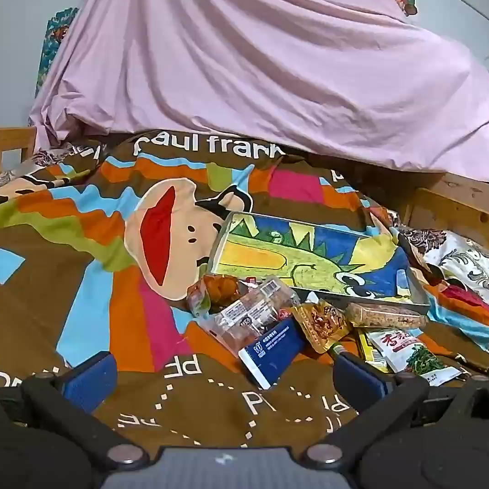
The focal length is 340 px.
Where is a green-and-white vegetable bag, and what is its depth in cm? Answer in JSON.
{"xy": [418, 355], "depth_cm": 32.5}
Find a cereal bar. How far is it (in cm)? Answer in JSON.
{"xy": [383, 315], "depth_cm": 38.4}
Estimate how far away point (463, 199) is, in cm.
70.0
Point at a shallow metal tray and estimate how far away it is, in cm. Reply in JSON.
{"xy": [419, 296], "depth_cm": 49.1}
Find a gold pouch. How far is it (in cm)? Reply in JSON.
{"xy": [322, 323], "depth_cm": 38.3}
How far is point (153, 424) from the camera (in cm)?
21.7
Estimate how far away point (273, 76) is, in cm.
81.7
